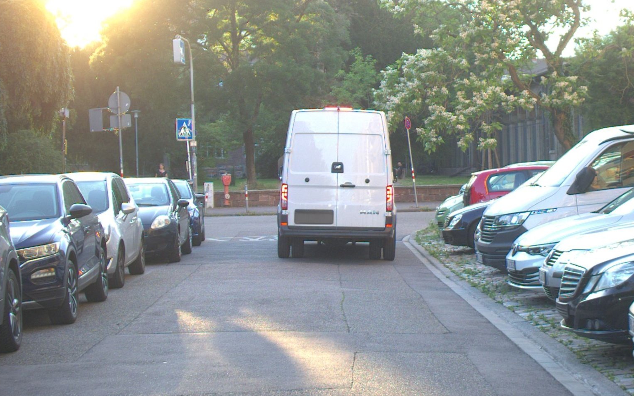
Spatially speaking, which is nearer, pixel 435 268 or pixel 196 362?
pixel 196 362

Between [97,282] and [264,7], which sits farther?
[264,7]

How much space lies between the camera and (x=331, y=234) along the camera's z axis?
76.9 feet

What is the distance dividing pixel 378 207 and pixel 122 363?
12.6 meters

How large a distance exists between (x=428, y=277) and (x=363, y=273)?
1.09 metres

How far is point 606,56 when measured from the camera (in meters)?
61.2

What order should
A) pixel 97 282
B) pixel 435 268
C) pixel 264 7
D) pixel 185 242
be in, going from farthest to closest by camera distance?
pixel 264 7 > pixel 185 242 > pixel 435 268 > pixel 97 282

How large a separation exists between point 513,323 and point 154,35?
5637 cm

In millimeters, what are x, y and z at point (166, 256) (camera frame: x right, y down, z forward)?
(-2711, 1051, 25719)

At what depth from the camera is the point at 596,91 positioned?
50565 mm

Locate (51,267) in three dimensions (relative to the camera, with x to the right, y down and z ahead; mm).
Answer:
(-2600, 678, 13970)

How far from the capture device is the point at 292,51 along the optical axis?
68567mm

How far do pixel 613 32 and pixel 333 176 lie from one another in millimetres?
29875

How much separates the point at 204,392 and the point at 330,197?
13.9m

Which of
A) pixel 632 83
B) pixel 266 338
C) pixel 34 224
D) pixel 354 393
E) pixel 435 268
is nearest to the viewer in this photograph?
pixel 354 393

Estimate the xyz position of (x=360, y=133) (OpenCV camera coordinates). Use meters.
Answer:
(0.73, -1.06, 23.49)

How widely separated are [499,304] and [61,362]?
21.4ft

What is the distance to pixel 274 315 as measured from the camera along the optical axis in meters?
14.7

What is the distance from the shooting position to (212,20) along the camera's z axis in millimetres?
68251

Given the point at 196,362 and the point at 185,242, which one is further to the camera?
the point at 185,242

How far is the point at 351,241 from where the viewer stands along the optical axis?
80.6 feet

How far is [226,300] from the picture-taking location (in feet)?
54.2

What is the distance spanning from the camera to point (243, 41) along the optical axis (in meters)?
79.8
